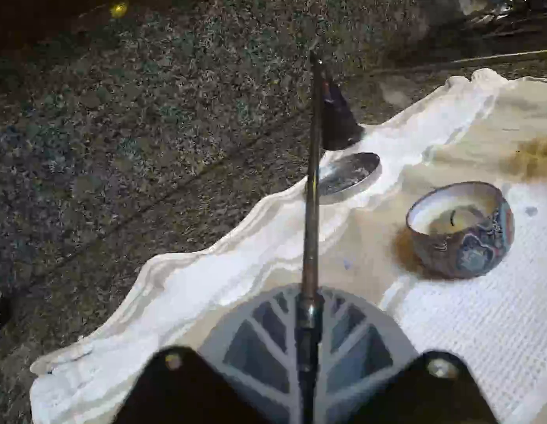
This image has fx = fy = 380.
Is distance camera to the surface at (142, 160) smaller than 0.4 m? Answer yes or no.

No

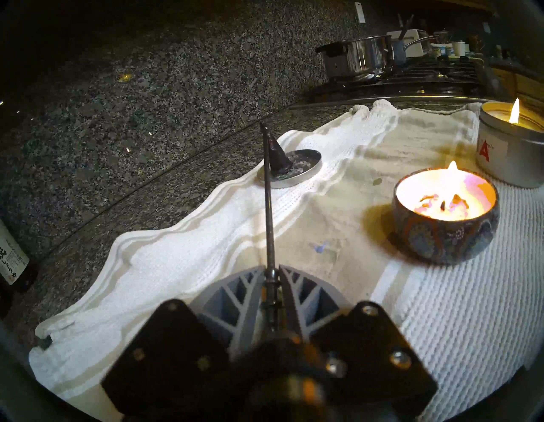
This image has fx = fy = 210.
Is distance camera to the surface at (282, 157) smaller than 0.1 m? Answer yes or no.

No

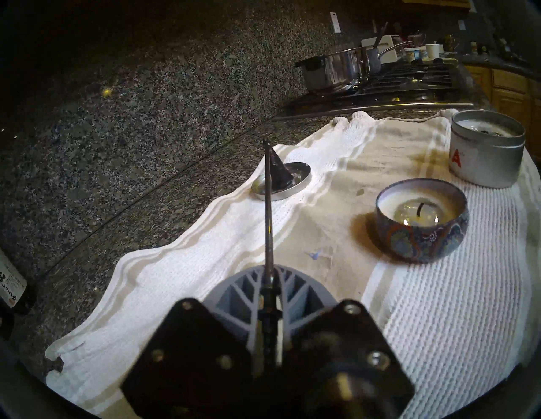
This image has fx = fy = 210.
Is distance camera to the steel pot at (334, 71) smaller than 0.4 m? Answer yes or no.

No

